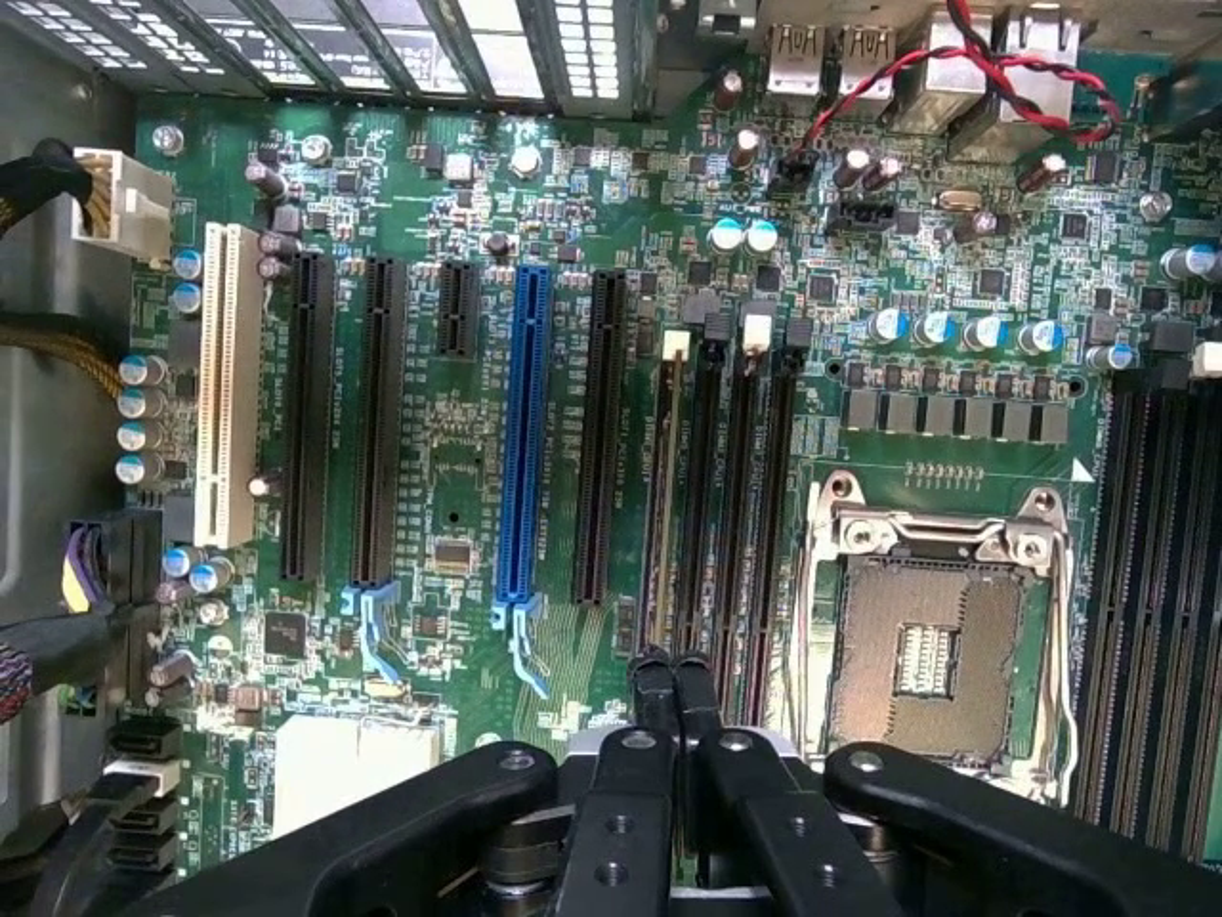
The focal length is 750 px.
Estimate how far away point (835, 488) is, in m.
0.21
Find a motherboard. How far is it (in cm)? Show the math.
Location: (478, 440)
Edges: (131, 487), (1109, 425)
Size in pixels = √((1109 − 131)² + (487 − 425)²) = 980 px
True size ≈ 27.5 cm
Distance = focal length × true size / size in pixels = 750 × 27.5 / 980 = 21.0 cm
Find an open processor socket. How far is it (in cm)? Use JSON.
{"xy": [936, 660], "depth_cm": 20.9}
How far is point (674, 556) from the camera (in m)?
0.21
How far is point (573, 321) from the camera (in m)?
0.21
